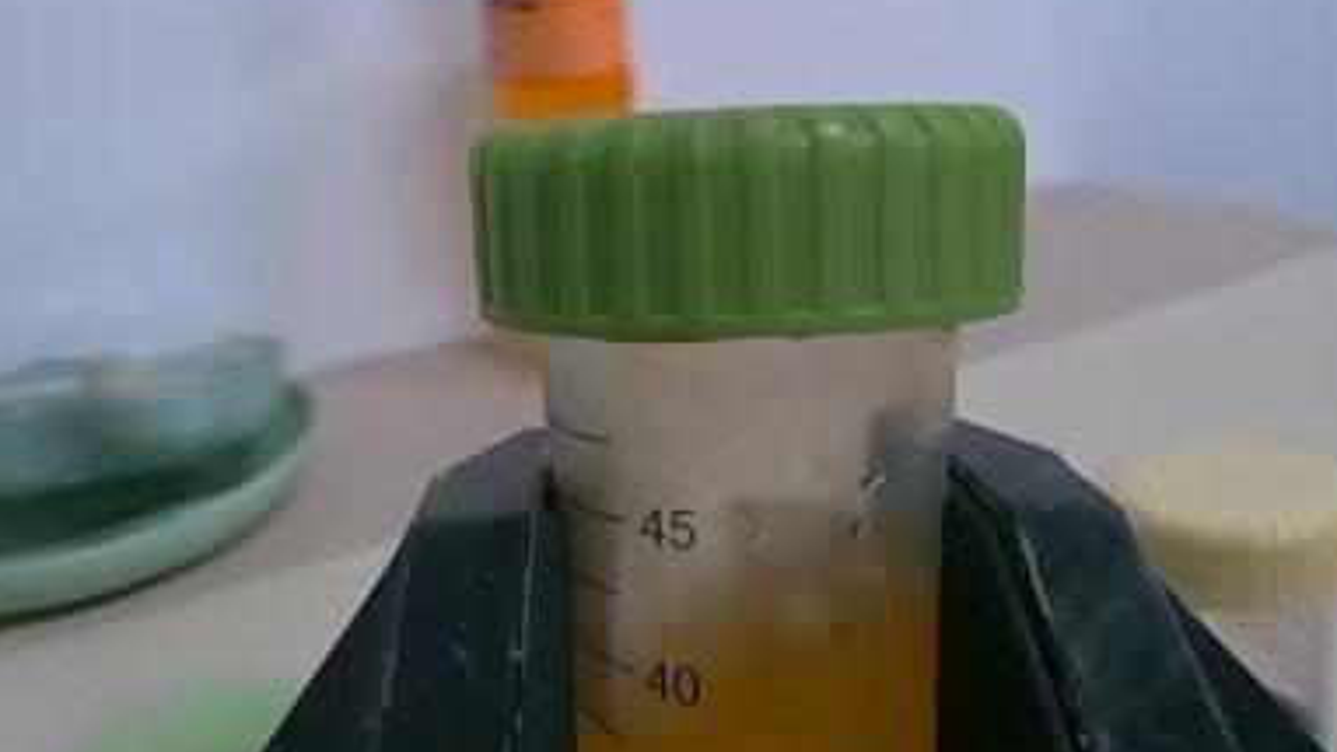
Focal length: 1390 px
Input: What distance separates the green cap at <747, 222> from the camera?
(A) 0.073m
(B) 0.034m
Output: (A) 0.073m
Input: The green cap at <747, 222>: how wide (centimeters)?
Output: 1.2cm
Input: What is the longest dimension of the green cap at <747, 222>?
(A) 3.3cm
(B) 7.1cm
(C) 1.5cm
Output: (A) 3.3cm
